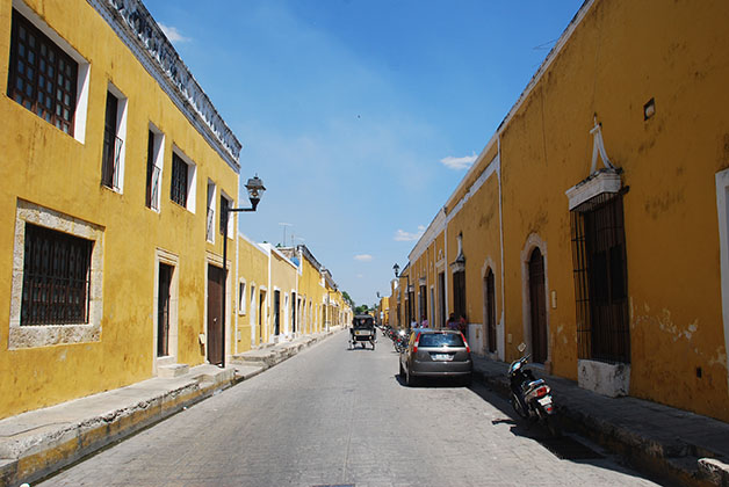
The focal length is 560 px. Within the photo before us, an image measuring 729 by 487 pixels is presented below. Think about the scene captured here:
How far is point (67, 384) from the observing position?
8211 millimetres

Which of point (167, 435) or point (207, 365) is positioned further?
point (207, 365)

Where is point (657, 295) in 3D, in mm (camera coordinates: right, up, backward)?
(4168, -734, -8000)

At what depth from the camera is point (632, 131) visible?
870 centimetres

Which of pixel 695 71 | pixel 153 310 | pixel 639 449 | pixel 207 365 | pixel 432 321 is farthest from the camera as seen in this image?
pixel 432 321

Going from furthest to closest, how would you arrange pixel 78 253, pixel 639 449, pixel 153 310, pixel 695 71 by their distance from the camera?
1. pixel 153 310
2. pixel 78 253
3. pixel 695 71
4. pixel 639 449

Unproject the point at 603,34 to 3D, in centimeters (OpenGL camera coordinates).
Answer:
(413, 363, -975)

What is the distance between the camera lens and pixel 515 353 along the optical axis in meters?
15.2

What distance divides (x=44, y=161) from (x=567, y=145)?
30.4 ft

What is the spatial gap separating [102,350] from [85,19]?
17.6 feet

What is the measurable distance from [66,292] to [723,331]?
890 centimetres

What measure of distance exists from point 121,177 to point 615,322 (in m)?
9.19

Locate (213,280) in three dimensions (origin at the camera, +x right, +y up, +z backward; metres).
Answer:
(-4.51, -1.09, -16.75)

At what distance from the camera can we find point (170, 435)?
7965 millimetres

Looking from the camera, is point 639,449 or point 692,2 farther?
point 692,2

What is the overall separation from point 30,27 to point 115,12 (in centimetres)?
237

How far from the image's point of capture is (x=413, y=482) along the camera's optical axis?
5258 mm

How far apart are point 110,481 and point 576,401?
258 inches

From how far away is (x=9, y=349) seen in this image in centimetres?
692

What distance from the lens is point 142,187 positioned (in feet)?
37.0

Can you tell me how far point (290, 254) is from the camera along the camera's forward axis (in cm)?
4519

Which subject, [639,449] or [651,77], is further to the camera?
[651,77]

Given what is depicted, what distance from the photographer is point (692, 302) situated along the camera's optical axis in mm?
7129
